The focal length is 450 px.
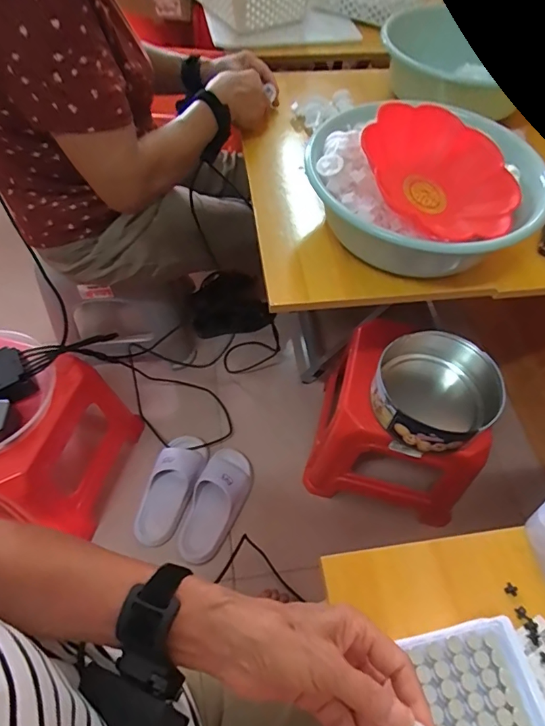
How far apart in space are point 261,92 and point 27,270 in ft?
3.385

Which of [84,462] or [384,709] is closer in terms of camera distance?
[384,709]

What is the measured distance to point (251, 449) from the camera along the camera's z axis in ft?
4.015

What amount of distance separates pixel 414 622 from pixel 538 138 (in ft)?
2.671

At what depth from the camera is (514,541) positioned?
0.409m

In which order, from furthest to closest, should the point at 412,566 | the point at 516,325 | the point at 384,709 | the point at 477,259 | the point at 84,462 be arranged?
the point at 516,325 > the point at 84,462 > the point at 477,259 > the point at 412,566 > the point at 384,709

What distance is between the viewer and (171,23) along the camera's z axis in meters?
1.781

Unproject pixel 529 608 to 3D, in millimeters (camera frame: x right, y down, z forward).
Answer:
(216, 207, 377)

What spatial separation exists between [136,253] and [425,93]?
0.606 m

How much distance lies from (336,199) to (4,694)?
1.800ft

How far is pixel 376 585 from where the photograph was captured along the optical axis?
377 millimetres

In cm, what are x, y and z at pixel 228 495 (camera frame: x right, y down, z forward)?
(-8.6, 26.0, 88.0)

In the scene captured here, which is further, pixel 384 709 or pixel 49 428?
pixel 49 428

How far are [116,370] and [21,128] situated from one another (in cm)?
61.0

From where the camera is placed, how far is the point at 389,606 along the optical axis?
368 mm

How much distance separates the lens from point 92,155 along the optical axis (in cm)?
57.1

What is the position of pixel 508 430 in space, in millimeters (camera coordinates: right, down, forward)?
(528, 152, 1003)

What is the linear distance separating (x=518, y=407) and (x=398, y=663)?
0.881 meters

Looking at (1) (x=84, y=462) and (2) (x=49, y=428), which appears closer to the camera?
(2) (x=49, y=428)

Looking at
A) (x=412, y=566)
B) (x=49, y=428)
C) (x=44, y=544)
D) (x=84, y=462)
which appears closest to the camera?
(x=44, y=544)

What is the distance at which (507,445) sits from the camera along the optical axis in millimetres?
1003

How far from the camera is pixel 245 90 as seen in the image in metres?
0.730

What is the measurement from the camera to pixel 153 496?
2.953ft
